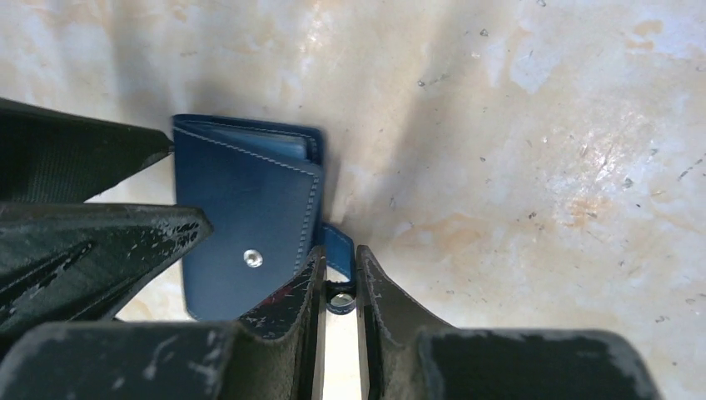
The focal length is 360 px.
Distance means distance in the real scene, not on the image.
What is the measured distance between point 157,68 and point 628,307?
22.6 centimetres

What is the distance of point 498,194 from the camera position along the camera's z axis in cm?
13.7

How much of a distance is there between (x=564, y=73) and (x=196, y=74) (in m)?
0.15

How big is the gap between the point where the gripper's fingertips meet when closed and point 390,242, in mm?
24

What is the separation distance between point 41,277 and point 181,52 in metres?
0.11

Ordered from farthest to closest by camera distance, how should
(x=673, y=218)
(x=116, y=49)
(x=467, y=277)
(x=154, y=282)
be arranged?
1. (x=154, y=282)
2. (x=116, y=49)
3. (x=467, y=277)
4. (x=673, y=218)

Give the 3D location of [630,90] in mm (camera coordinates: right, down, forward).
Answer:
(88, -35, 112)

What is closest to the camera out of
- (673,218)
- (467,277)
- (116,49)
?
(673,218)

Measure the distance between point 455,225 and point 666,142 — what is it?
73 mm

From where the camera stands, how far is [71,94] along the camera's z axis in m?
0.20

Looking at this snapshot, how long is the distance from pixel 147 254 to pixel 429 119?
111 mm

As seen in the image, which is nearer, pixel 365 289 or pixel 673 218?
pixel 365 289

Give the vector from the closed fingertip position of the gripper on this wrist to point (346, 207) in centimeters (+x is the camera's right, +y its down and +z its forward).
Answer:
(0.1, -1.8, 1.3)

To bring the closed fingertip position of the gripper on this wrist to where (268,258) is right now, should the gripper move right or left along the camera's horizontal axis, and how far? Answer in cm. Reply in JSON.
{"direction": "left", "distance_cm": 3.4}

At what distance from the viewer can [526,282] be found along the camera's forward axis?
0.14m

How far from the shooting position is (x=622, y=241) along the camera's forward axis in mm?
128

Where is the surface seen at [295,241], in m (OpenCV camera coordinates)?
(-0.025, 0.016, 0.153)

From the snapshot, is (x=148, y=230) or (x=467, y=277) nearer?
(x=148, y=230)

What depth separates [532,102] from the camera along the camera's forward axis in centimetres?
12.3

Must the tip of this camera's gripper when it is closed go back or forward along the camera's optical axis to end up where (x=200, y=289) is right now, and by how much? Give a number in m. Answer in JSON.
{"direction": "forward", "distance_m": 0.033}

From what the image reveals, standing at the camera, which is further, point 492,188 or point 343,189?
point 343,189

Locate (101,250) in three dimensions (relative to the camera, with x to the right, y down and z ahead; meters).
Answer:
(-0.077, 0.015, 0.109)

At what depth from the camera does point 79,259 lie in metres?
0.11

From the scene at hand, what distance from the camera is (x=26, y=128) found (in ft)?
0.46

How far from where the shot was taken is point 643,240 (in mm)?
126

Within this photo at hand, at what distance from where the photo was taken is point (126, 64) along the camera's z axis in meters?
0.18

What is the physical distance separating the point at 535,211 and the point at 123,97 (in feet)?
0.66
